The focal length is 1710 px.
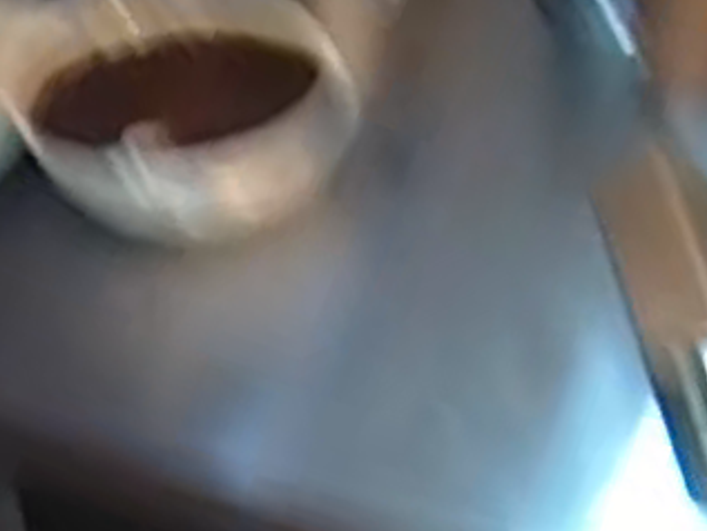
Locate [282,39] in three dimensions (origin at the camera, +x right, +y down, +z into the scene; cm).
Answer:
(-4.0, -12.6, 95.2)

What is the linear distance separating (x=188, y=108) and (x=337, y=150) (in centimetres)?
8.5

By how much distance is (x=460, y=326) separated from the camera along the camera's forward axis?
85.8 centimetres

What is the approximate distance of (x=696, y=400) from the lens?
770mm

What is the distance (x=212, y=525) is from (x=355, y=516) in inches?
3.57

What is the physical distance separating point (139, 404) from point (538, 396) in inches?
7.63

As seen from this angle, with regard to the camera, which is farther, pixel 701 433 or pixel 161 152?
pixel 161 152

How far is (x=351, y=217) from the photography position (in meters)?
0.914

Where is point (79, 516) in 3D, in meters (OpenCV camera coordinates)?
(-0.134, 0.122, 0.853)

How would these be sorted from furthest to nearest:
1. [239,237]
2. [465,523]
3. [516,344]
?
[239,237] → [516,344] → [465,523]

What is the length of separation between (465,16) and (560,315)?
572 mm

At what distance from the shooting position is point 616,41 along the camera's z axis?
3.562ft

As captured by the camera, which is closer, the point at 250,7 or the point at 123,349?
the point at 123,349

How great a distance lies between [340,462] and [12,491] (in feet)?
0.590

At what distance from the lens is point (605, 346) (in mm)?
808

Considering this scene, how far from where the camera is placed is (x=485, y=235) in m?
0.891

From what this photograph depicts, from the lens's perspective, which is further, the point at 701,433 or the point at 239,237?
the point at 239,237

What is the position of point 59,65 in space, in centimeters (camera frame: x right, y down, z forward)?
(-16.4, -11.2, 96.4)

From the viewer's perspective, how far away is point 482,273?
2.855 feet

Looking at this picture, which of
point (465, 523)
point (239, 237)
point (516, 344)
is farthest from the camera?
point (239, 237)

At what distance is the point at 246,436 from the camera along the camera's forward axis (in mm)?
809

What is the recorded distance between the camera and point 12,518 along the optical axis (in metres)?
0.873

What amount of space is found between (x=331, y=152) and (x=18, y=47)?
19.6 centimetres
